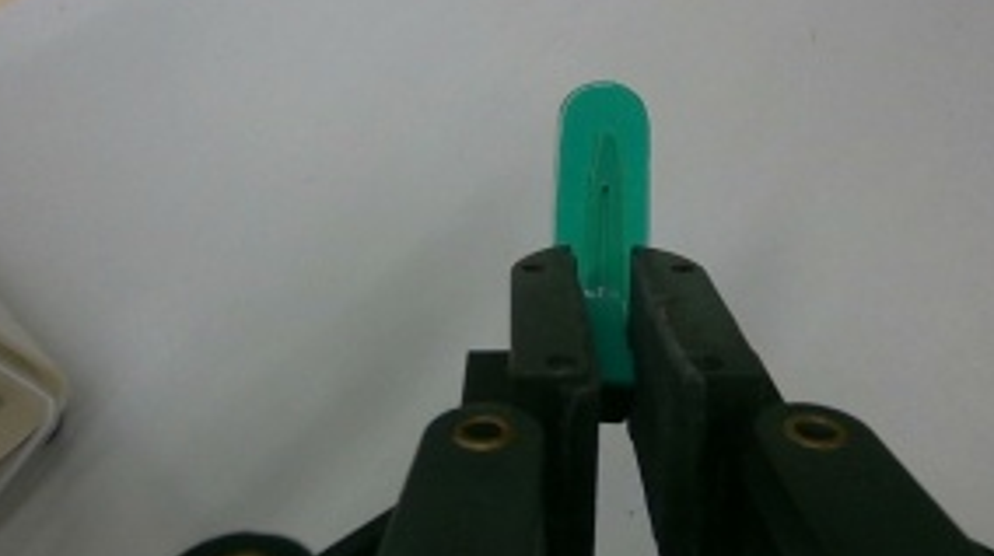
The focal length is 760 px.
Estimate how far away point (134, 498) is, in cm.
17.2
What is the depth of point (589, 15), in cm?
24.4
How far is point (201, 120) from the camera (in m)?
0.233
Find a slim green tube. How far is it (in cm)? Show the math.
Position in the image: (603, 215)
Opposite edges: (554, 234), (645, 234)
Apparent span = 645 - 554 = 91 px
Real span ≈ 1.5 cm
Depth = focal length × real span / apparent span = 760 × 1.5 / 91 = 12.5 cm
